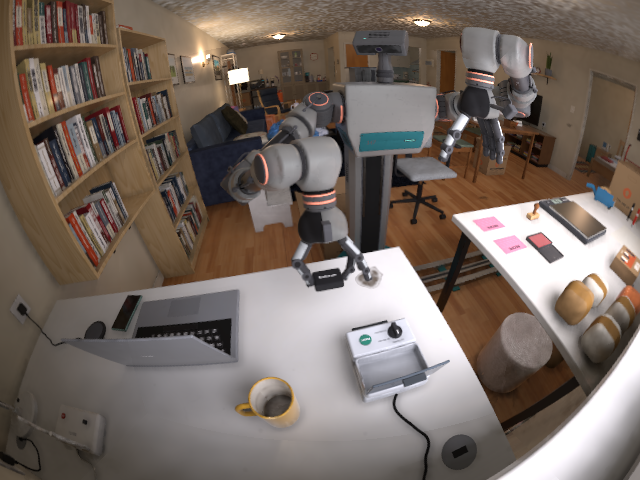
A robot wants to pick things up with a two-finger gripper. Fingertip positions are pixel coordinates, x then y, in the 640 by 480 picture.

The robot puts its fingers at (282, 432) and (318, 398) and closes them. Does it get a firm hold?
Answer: No

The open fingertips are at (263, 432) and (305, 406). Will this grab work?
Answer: No

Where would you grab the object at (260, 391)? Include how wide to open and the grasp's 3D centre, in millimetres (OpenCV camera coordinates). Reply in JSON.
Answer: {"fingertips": [[263, 423], [299, 398]], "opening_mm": 90, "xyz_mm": [-76, 338, 426]}

